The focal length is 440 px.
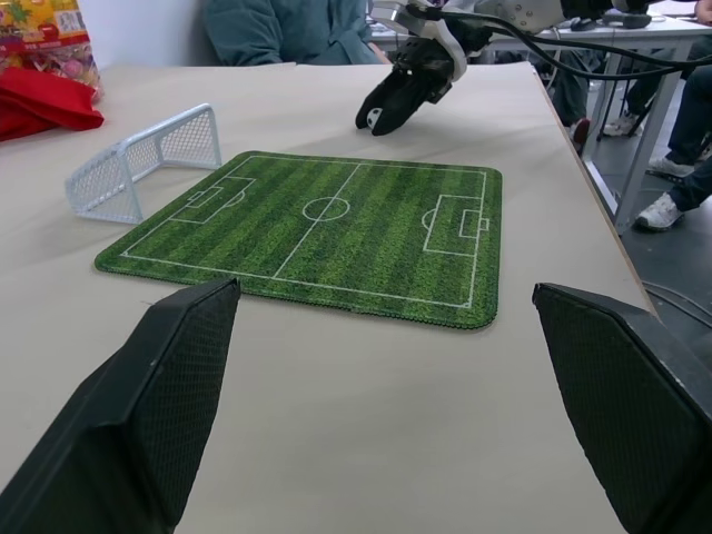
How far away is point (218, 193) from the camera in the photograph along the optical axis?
34.9 centimetres

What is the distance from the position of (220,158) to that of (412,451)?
325mm

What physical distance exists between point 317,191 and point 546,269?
0.177 metres

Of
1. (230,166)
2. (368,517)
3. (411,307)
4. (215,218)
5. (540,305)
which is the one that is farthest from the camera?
(230,166)

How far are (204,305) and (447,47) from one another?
1.337 ft

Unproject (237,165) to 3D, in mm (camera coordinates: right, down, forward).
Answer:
(-106, -94, 397)

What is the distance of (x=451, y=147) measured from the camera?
414 mm

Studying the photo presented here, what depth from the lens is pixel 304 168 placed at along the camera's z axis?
1.255 feet

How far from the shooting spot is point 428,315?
21.4 cm

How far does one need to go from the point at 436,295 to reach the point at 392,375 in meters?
0.058

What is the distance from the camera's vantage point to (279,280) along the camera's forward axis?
243 millimetres

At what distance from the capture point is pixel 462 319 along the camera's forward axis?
209 mm

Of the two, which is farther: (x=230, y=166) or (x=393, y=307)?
(x=230, y=166)

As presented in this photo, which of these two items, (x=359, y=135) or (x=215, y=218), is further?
(x=359, y=135)

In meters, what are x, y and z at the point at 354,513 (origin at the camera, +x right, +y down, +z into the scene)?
(0.000, 0.076, 0.136)

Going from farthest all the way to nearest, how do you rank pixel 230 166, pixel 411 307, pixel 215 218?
pixel 230 166
pixel 215 218
pixel 411 307

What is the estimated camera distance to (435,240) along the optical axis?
27.2 cm

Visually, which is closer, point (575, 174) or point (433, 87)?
point (575, 174)

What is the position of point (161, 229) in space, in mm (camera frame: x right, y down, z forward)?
(-131, -27, 297)

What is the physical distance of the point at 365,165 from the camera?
0.384 m

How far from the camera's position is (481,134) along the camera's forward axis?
0.446 m

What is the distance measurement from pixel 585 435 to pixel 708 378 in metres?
0.025

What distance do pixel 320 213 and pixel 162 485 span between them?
25.7cm
